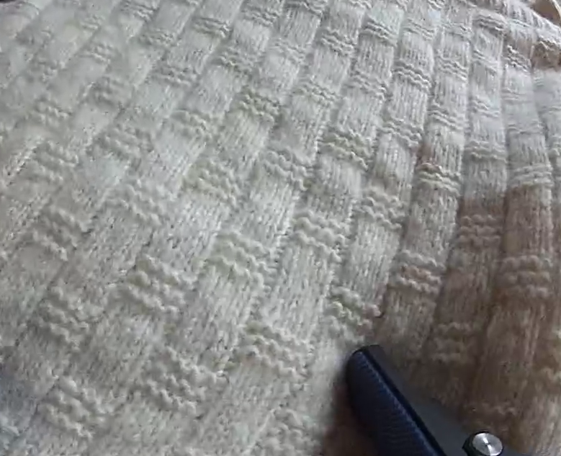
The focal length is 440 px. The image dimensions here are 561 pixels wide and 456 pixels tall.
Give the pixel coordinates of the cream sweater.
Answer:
(208, 220)

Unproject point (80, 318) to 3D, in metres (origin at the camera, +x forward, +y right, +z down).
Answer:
(0.103, -0.050, 0.023)

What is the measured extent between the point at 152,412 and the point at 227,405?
0.018m

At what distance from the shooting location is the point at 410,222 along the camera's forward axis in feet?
0.425

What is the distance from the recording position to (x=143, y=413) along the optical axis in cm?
9.7

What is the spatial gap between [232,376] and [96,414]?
3.5 centimetres

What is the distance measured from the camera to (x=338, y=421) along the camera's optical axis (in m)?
0.104

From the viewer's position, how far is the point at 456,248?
0.125m

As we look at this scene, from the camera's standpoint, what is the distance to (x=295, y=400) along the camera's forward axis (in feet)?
0.347

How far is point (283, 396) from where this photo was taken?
0.347 ft

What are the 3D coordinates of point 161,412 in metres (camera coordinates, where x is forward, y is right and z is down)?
(0.098, -0.027, 0.045)

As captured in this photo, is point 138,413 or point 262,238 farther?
point 262,238

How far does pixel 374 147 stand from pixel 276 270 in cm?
5.1

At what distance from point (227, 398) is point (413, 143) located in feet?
0.313

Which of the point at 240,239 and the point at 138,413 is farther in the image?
the point at 240,239

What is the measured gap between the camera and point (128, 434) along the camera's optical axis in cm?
9.5

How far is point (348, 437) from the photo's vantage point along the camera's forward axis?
0.334 ft
